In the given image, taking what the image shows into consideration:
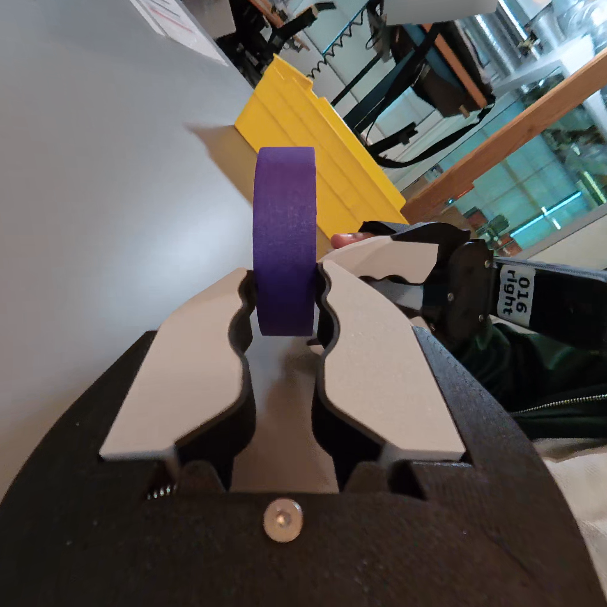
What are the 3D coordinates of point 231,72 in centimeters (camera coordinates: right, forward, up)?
(-14.3, 62.0, 44.7)

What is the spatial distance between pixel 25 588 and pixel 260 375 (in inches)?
7.16

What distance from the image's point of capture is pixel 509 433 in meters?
0.07

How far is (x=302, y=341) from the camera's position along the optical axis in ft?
0.94

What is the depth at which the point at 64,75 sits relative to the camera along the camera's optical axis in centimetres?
23.7

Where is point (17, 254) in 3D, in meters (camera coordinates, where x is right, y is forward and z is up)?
(-0.132, 0.145, 0.023)

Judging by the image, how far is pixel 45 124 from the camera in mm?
198

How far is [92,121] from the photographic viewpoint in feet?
0.77

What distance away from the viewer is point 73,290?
15.6 centimetres

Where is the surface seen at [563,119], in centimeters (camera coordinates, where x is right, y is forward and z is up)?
(353.6, 465.6, 253.6)

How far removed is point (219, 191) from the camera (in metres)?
0.32

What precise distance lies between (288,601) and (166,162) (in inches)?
12.16

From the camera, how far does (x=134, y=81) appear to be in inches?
12.37

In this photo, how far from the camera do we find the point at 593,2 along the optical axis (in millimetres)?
2913

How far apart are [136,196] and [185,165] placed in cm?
9.2
